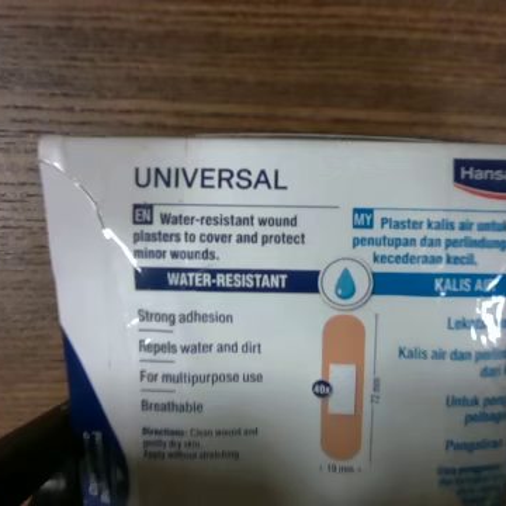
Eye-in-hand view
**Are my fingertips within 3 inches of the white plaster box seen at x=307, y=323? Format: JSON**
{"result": true}

